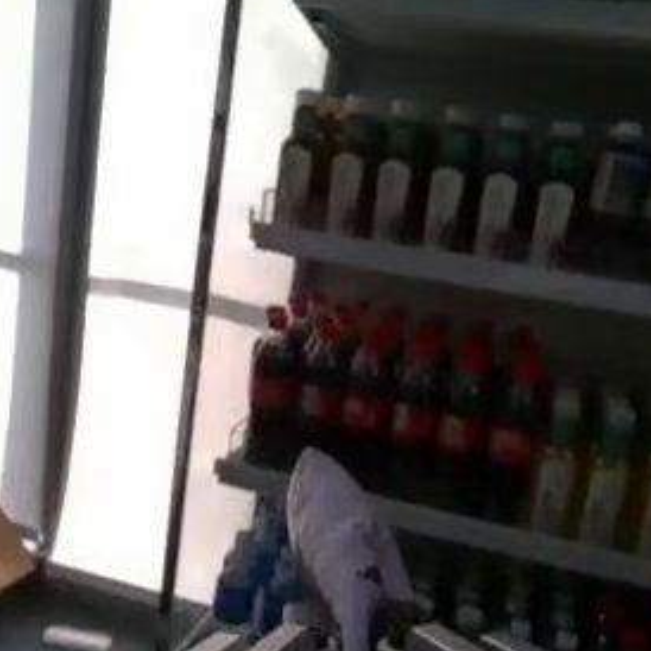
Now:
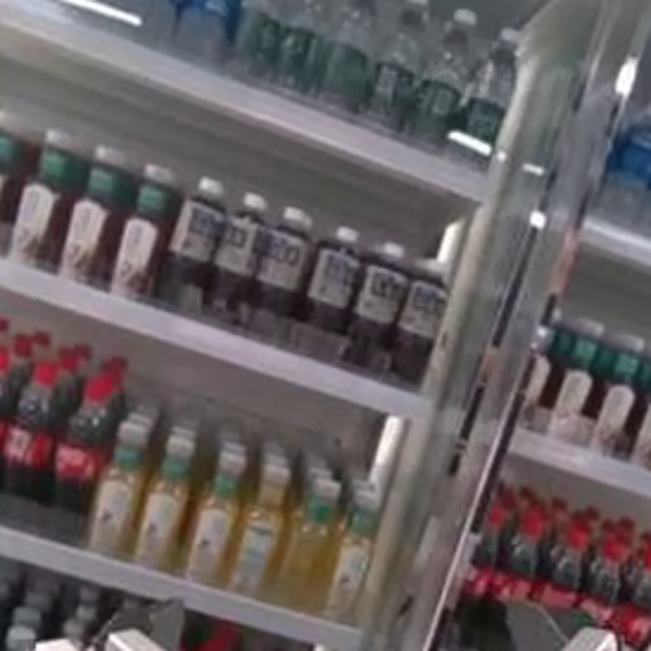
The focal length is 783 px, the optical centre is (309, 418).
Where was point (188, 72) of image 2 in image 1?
[598, 8]
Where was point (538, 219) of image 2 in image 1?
out of view
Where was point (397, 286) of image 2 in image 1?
out of view
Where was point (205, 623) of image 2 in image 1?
out of view
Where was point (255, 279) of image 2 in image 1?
out of view
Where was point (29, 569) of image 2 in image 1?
[455, 547]
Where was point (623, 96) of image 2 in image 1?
out of view
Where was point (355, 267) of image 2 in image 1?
out of view
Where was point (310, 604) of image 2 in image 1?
out of view
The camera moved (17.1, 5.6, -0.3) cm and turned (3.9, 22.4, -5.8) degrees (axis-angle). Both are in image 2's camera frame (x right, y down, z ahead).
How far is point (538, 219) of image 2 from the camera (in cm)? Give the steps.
Match in image 1: out of view, so can't triangulate
Depth by eye ≈ 103.3 cm
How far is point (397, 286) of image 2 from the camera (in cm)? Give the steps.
Match in image 1: out of view, so can't triangulate
Depth by eye ≈ 117.2 cm
